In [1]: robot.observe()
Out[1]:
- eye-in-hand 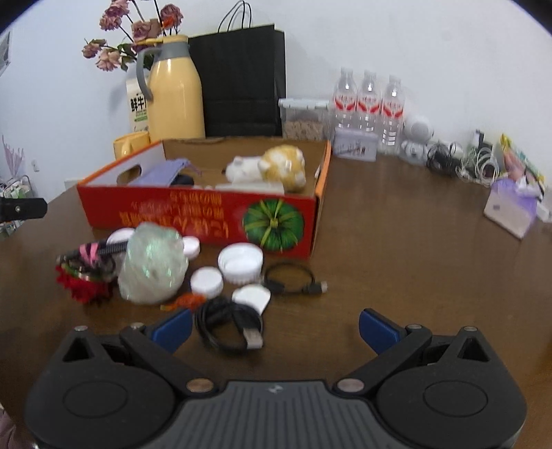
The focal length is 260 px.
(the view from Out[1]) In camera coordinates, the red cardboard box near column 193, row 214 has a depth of 25.2 cm.
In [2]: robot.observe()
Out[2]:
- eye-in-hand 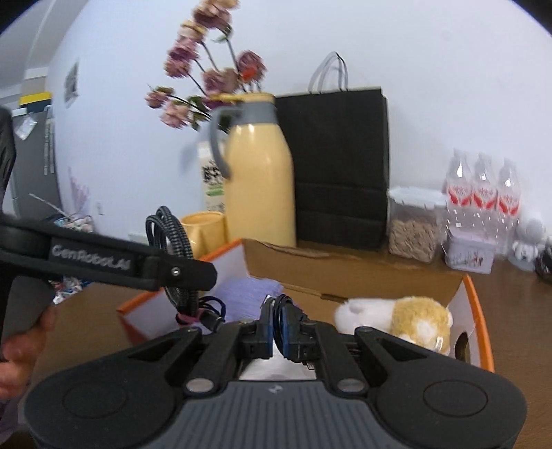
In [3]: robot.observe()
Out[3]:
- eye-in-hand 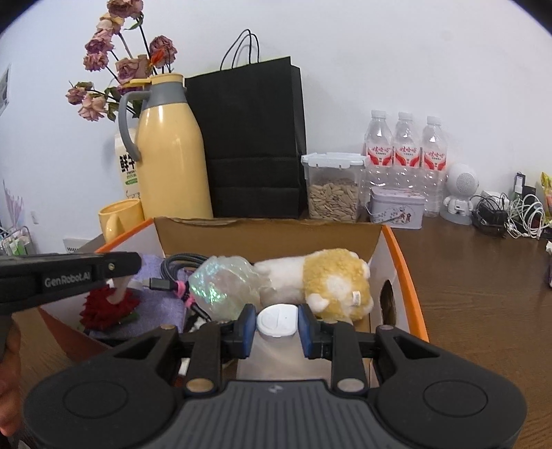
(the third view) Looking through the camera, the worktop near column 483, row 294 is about 25.0 cm away.
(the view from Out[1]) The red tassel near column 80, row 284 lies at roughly 18.5 cm from the camera.
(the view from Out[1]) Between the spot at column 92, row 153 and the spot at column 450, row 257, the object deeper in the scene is the spot at column 92, row 153.
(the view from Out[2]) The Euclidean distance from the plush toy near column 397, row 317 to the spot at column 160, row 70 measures 109.7 cm.
